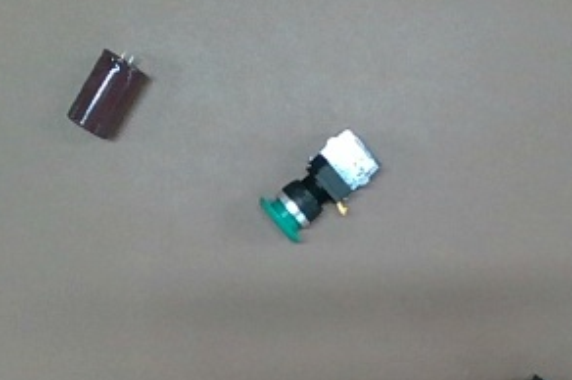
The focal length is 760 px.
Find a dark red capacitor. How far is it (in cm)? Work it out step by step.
Position in the image: (104, 102)
Endpoints: (87, 130), (129, 59)
Apparent size = sqrt((129 - 87)**2 + (130 - 59)**2) = 82 px
True size ~ 5.3 cm
Distance = focal length * true size / apparent size = 760 * 5.3 / 82 = 49.1 cm
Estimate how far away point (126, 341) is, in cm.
53.9
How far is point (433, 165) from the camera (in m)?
0.52
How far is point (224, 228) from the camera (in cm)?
52.6
